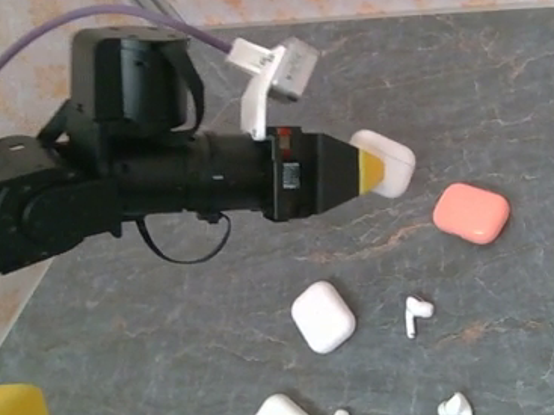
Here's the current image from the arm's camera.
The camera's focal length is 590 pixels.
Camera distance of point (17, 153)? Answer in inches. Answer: 14.7 in.
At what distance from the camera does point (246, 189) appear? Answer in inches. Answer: 16.3 in.
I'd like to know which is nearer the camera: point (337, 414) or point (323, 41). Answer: Point (337, 414).
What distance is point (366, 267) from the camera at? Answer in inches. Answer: 20.3 in.
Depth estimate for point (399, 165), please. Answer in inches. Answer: 18.5 in.
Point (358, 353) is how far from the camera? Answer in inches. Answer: 18.8 in.
